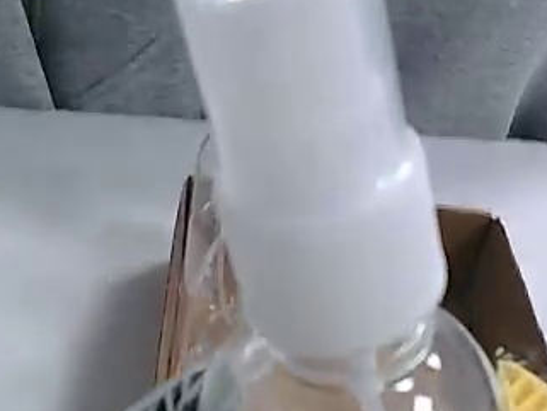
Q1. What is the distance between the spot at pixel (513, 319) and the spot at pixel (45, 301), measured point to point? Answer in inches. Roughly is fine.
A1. roughly 9 inches

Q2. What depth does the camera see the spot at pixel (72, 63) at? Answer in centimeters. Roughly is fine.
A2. roughly 49 centimeters

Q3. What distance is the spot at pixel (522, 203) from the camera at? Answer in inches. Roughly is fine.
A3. roughly 20 inches

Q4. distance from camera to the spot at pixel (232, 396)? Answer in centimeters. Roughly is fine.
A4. roughly 10 centimeters

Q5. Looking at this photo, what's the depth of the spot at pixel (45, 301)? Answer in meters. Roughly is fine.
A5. roughly 0.37 meters

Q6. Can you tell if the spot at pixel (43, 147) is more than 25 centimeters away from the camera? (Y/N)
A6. Y

